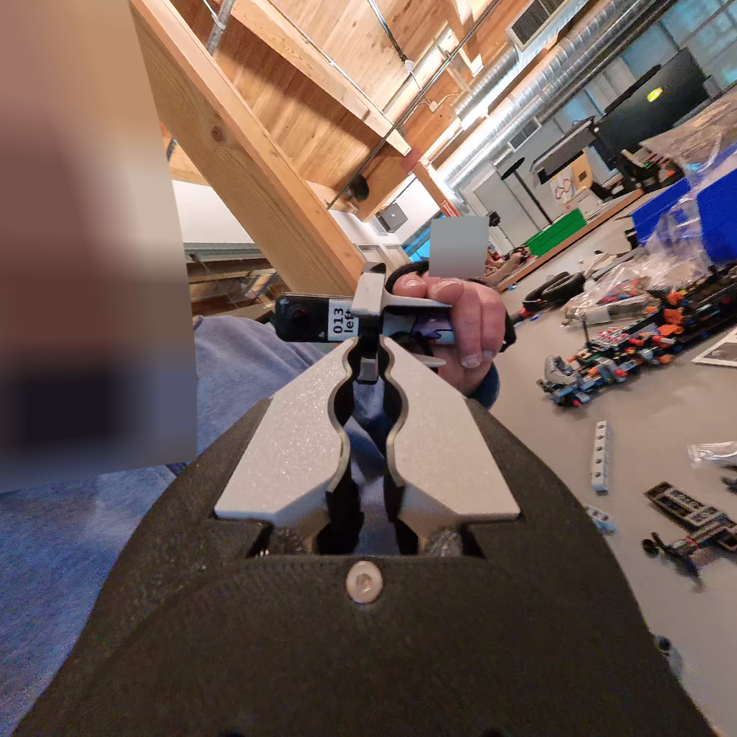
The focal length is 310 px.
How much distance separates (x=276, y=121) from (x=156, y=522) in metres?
4.188

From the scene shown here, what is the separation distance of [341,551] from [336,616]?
0.221 meters

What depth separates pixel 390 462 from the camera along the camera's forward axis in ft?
0.244

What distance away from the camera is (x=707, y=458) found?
0.204 meters

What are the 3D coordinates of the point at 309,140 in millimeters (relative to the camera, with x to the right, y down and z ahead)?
(-719, -2779, 3771)

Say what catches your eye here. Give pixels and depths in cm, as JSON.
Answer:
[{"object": "grey beam", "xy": [600, 454], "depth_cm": 26.2}, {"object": "partly built model", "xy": [622, 359], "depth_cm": 33.5}, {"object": "blue bin", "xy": [717, 215], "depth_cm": 39.2}]

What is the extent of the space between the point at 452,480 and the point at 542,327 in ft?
2.458

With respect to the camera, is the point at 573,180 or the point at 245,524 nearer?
the point at 245,524

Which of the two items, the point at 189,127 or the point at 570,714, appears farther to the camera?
the point at 189,127

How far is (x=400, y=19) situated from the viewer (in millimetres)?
3159

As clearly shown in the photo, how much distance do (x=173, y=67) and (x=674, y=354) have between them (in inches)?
47.19

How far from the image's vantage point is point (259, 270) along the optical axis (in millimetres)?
4404

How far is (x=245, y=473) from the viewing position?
0.071 m

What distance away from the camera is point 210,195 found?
291.4 centimetres

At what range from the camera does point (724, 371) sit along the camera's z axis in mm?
262

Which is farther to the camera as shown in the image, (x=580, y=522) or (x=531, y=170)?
(x=531, y=170)

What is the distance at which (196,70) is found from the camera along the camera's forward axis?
0.784 meters

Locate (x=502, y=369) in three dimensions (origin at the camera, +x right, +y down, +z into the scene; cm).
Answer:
(27.4, 0.3, 63.4)
